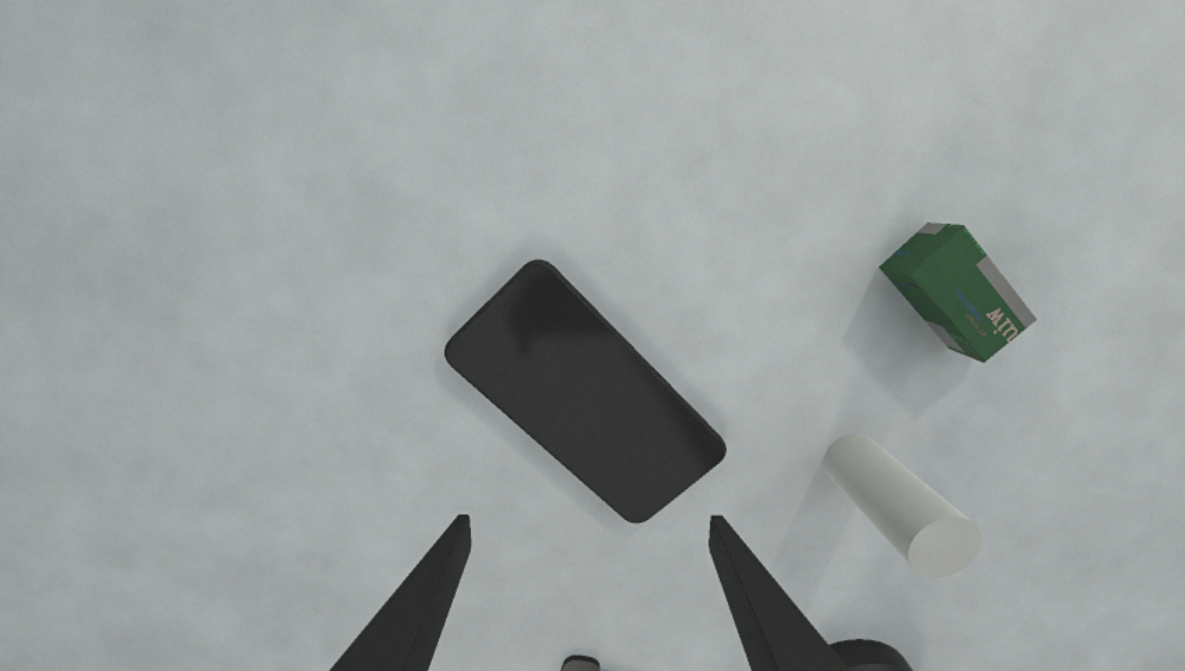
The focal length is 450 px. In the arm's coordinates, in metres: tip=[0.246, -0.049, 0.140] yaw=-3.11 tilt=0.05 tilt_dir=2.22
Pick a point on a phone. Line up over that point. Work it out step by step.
Phone: pixel (584, 393)
Where the gripper would land: (584, 406)
Gap right in the image ≈ 0.000 m
Gap up in the image ≈ 0.007 m
Image right, in the arm's axes = (cos(yaw), sin(yaw)) = (cos(-3.11), sin(-3.11)) = (-1.000, -0.032)
Image up, in the arm's axes = (-sin(yaw), cos(yaw)) = (0.032, -1.000)
Move = gap right × image right + gap up × image up = 0.000 × (-1.000, -0.032) + 0.007 × (0.032, -1.000) = (0.000, -0.007) m
Target = tip + move = (0.246, -0.049) + (0.000, -0.007) = (0.246, -0.056) m
Distance to move = √(0.000² + (-0.007)²) = 0.007 m
Lined up before moving (within 0.02 m)? 0.007 < 0.02, so yes
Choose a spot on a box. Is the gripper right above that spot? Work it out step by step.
Box: pixel (957, 290)
Where the gripper would land: (584, 406)
Gap right in the image ≈ 0.174 m
Gap up in the image ≈ 0.065 m
Image right, in the arm's axes = (cos(yaw), sin(yaw)) = (cos(-3.11), sin(-3.11)) = (-1.000, -0.032)
Image up, in the arm's axes = (-sin(yaw), cos(yaw)) = (0.032, -1.000)
Move = gap right × image right + gap up × image up = 0.174 × (-1.000, -0.032) + 0.065 × (0.032, -1.000) = (-0.172, -0.071) m
Target = tip + move = (0.246, -0.049) + (-0.172, -0.071) = (0.074, -0.120) m
Distance to move = √((-0.172)² + (-0.071)²) = 0.186 m
Lined up (within 0.02 m)? 0.186 ≥ 0.02, so no
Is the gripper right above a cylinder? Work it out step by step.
Cylinder: pixel (903, 508)
Where the gripper would land: (584, 406)
Gap right in the image ≈ 0.143 m
Gap up in the image ≈ -0.029 m
Image right, in the arm's axes = (cos(yaw), sin(yaw)) = (cos(-3.11), sin(-3.11)) = (-1.000, -0.032)
Image up, in the arm's axes = (-sin(yaw), cos(yaw)) = (0.032, -1.000)
Move = gap right × image right + gap up × image up = 0.143 × (-1.000, -0.032) + (-0.029) × (0.032, -1.000) = (-0.144, 0.024) m
Target = tip + move = (0.246, -0.049) + (-0.144, 0.024) = (0.102, -0.025) m
Distance to move = √((-0.144)² + 0.024²) = 0.146 m
Lined up (within 0.02 m)? 0.146 ≥ 0.02, so no
